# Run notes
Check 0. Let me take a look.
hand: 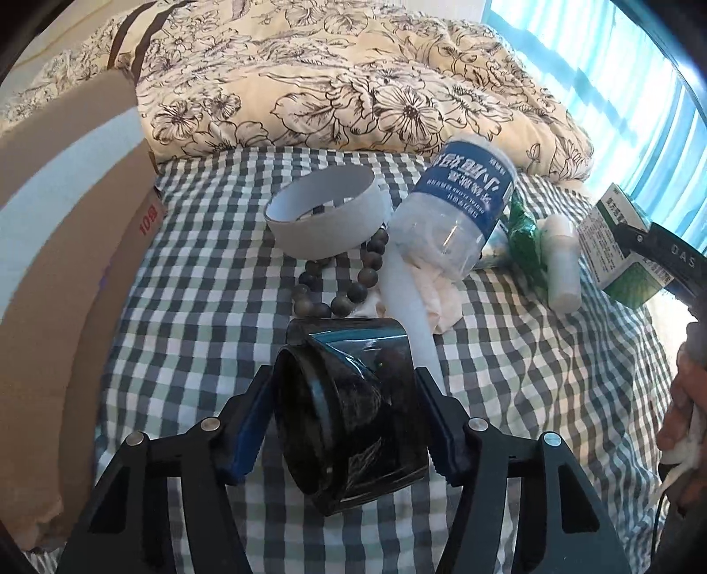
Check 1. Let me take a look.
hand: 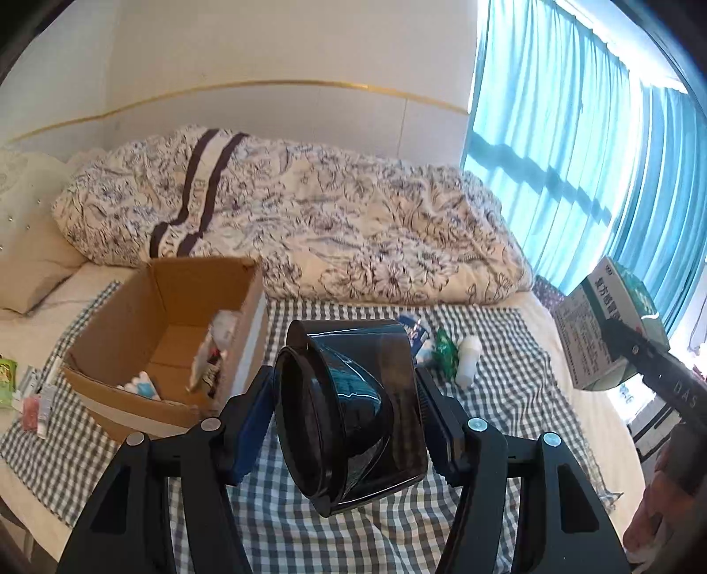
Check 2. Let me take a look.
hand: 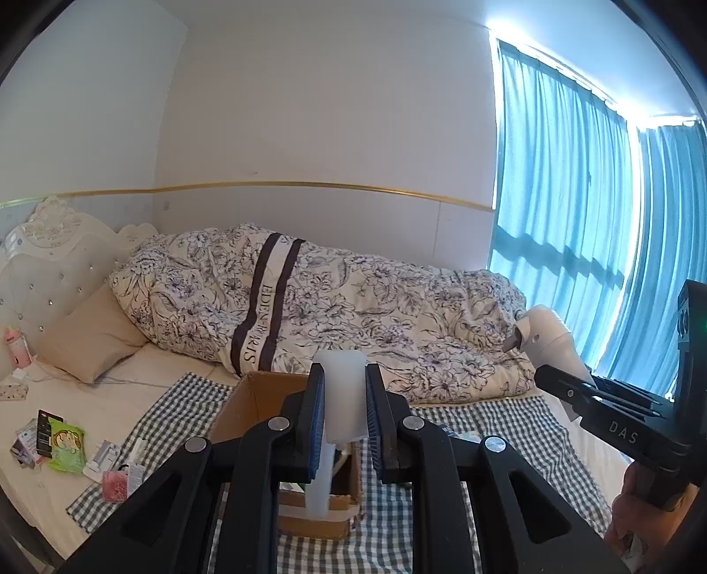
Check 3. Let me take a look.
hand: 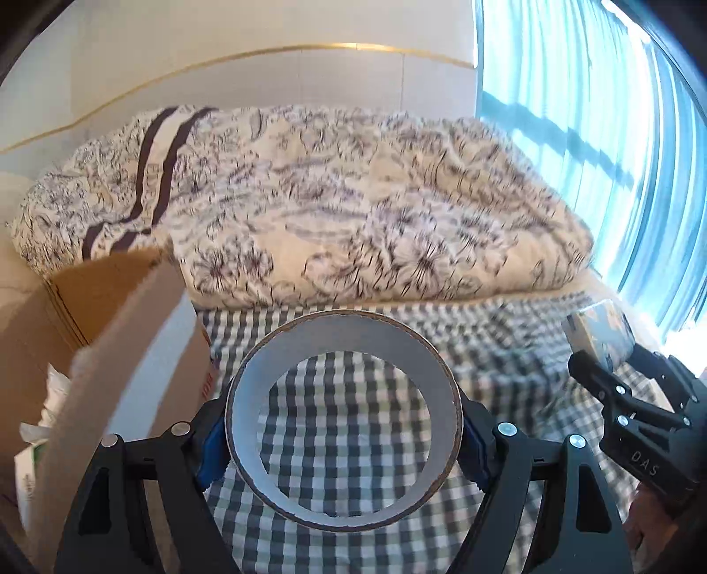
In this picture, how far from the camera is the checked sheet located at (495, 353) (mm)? 274mm.
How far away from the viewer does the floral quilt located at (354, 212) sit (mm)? 379mm.
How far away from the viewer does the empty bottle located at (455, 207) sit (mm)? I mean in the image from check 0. 138mm.
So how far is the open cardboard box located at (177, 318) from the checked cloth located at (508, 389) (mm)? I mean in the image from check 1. 639mm.
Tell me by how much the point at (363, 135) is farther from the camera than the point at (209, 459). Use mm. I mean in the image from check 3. 443mm.
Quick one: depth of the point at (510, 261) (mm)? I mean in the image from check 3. 337mm.
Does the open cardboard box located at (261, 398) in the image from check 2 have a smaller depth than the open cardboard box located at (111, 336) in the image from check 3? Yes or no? No.
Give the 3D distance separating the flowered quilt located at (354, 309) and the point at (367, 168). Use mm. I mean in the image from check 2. 796mm.
